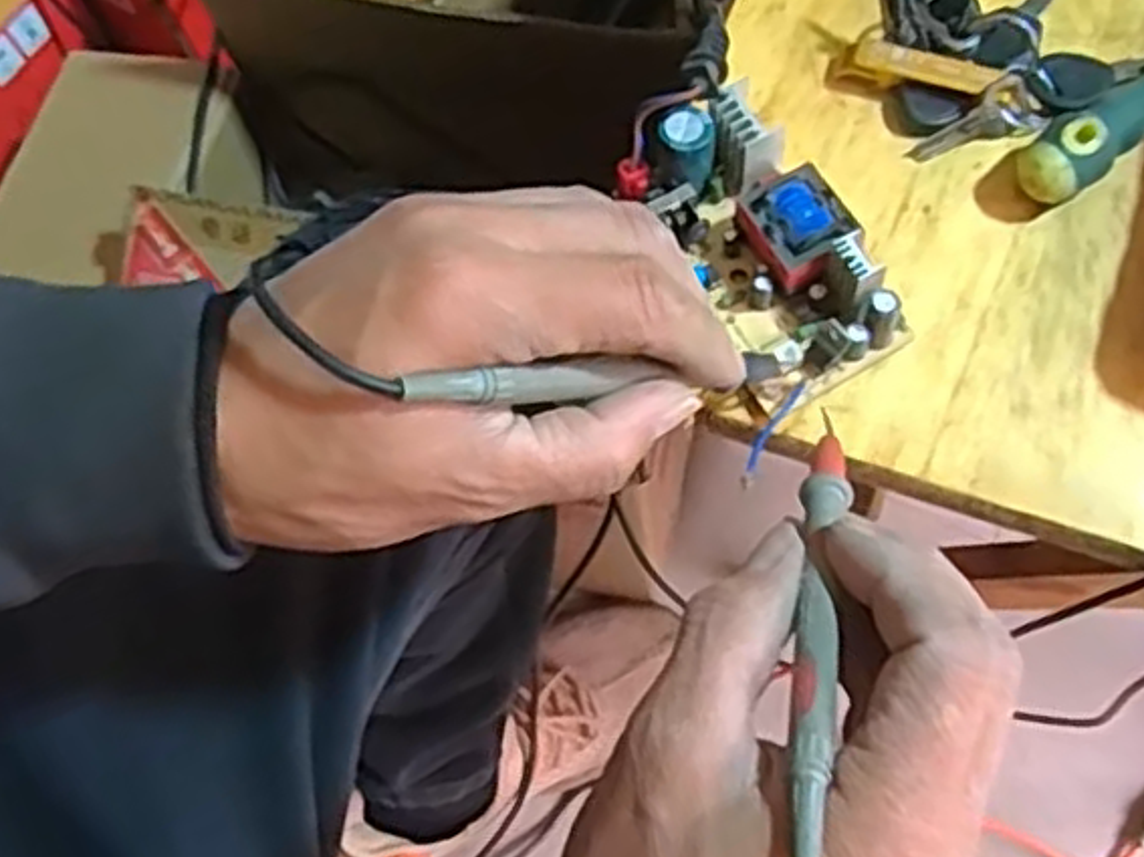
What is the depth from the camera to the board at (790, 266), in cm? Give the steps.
Opposite edges: (690, 98), (845, 381)
Actual span across the line of sight ~ 10.3 cm
Apparent span = sqrt((845 - 690)**2 + (381 - 98)**2) = 323 px
Focal length ~ 1180 px
Distance = focal length * actual span / apparent span = 1180 * 10.3 / 323 = 37.6 cm
